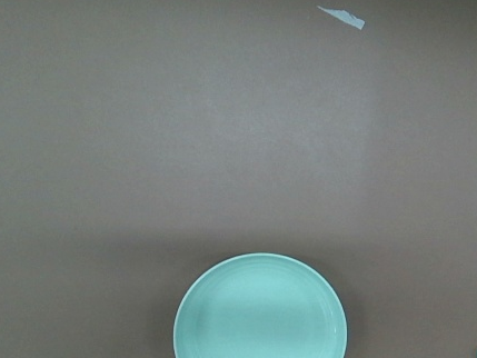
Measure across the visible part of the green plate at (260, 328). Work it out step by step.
Physical size ≈ 19.8 cm
Opposite edges: (174, 335), (346, 335)
Size in pixels = 346 - 174 = 172 px
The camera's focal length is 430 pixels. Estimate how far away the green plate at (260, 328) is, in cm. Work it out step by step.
Distance = focal length * physical size / size in pixels = 430 * 19.8 / 172 = 49.5 cm
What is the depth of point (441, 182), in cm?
51.3
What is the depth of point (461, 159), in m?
0.511
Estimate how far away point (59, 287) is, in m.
0.491
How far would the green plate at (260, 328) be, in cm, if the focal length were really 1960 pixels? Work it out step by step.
Distance = focal length * physical size / size in pixels = 1960 * 19.8 / 172 = 225.6 cm
